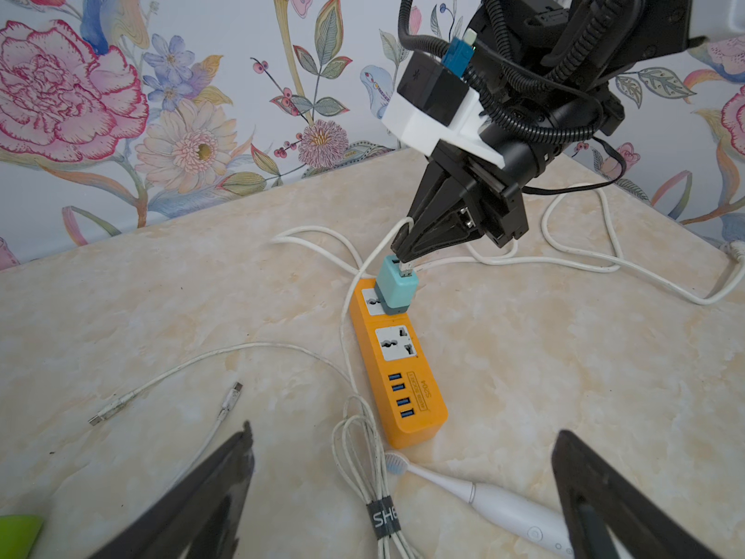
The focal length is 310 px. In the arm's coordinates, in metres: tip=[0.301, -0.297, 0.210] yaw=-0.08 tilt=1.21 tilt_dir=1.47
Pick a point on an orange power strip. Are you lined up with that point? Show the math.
Orange power strip: at (410, 402)
Where the gripper would land if lowered vertically: (392, 525)
Error right in the image ~ 0.013 m
Error up in the image ~ 0.075 m
Image right, in the arm's axes = (cos(yaw), sin(yaw)) = (cos(-0.08), sin(-0.08)) = (0.997, -0.080)
Image up, in the arm's axes = (-sin(yaw), cos(yaw)) = (0.080, 0.997)
Move = error right * image right + error up * image up = 0.013 * (0.997, -0.080) + 0.075 * (0.080, 0.997) = (0.019, 0.074) m
New position = tip + move = (0.301, -0.297) + (0.019, 0.074) = (0.320, -0.223) m
Length of the move = sqrt(0.019**2 + 0.074**2) = 0.076 m
Lined up (within 0.02 m)? 0.076 >= 0.02, so no
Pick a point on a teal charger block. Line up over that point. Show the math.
Teal charger block: at (395, 288)
Where the gripper would land if lowered vertically: (392, 525)
Error right in the image ~ -0.003 m
Error up in the image ~ 0.163 m
Image right, in the arm's axes = (cos(yaw), sin(yaw)) = (cos(-0.08), sin(-0.08)) = (0.997, -0.080)
Image up, in the arm's axes = (-sin(yaw), cos(yaw)) = (0.080, 0.997)
Move = error right * image right + error up * image up = -0.003 * (0.997, -0.080) + 0.163 * (0.080, 0.997) = (0.010, 0.163) m
New position = tip + move = (0.301, -0.297) + (0.010, 0.163) = (0.311, -0.134) m
Length of the move = sqrt(0.010**2 + 0.163**2) = 0.163 m
Already lined up (within 0.02 m)? 0.163 >= 0.02, so no
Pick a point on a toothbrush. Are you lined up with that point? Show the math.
Toothbrush: at (531, 521)
Where the gripper would land if lowered vertically: (392, 525)
Error right in the image ~ 0.107 m
Error up in the image ~ 0.004 m
Image right, in the arm's axes = (cos(yaw), sin(yaw)) = (cos(-0.08), sin(-0.08)) = (0.997, -0.080)
Image up, in the arm's axes = (-sin(yaw), cos(yaw)) = (0.080, 0.997)
Move = error right * image right + error up * image up = 0.107 * (0.997, -0.080) + 0.004 * (0.080, 0.997) = (0.107, -0.005) m
New position = tip + move = (0.301, -0.297) + (0.107, -0.005) = (0.408, -0.302) m
Length of the move = sqrt(0.107**2 + (-0.005)**2) = 0.107 m
Lined up (within 0.02 m)? 0.107 >= 0.02, so no
